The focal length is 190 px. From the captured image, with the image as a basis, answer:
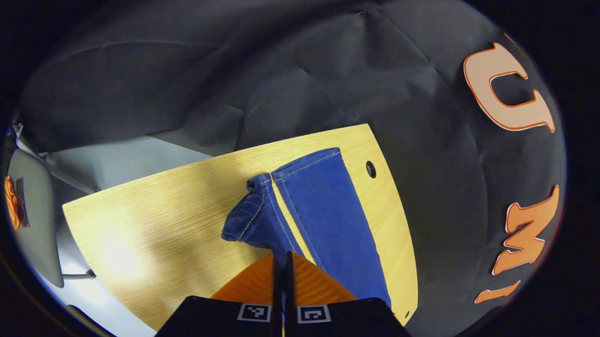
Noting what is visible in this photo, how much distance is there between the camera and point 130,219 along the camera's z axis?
0.145 metres

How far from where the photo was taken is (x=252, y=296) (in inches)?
2.87

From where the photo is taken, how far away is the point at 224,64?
1.614 ft

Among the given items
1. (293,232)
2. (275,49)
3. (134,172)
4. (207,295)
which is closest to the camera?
(207,295)

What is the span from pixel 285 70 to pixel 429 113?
502 millimetres

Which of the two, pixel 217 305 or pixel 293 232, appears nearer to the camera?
pixel 217 305

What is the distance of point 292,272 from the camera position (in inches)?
4.05

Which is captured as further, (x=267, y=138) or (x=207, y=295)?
(x=267, y=138)

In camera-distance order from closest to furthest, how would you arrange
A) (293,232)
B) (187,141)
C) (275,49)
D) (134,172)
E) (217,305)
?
1. (217,305)
2. (293,232)
3. (275,49)
4. (134,172)
5. (187,141)

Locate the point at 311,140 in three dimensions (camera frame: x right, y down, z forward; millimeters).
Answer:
(24, -69, 394)

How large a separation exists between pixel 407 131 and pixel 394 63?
0.253m

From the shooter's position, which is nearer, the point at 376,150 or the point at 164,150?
the point at 376,150

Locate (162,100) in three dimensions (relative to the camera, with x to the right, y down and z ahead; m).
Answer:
(-0.496, -0.293, 0.512)

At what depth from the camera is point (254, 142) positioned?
0.865 metres

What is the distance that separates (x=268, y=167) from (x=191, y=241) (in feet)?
0.573

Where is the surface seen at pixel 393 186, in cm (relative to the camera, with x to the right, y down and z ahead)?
(33.1, 7.1, 60.3)

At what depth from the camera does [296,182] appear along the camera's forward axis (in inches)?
12.71

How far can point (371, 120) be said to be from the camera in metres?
0.610

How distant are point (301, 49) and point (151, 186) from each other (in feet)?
2.007

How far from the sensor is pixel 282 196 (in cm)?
29.8

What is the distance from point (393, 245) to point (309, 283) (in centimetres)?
53.2

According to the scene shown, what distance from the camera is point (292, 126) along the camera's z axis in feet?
2.494

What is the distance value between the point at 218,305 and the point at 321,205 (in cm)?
29.8
